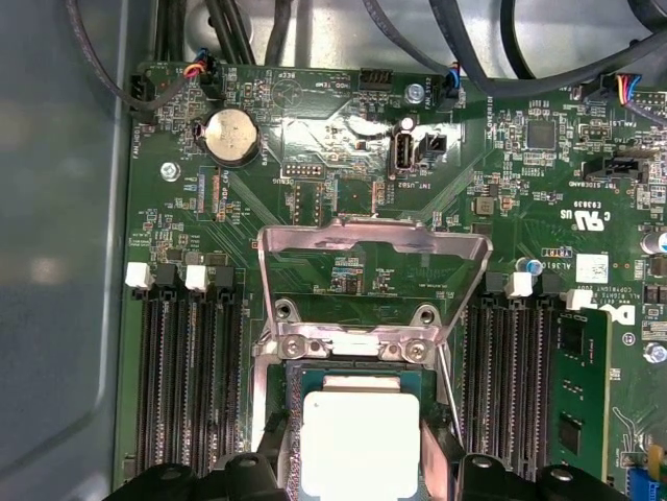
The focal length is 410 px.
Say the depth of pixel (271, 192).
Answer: 0.163 m.
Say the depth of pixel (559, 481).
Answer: 0.093 m.
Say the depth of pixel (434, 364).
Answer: 0.162 m.
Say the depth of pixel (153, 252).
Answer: 0.161 m.
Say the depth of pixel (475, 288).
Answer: 0.162 m.
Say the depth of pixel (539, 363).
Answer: 0.159 m.
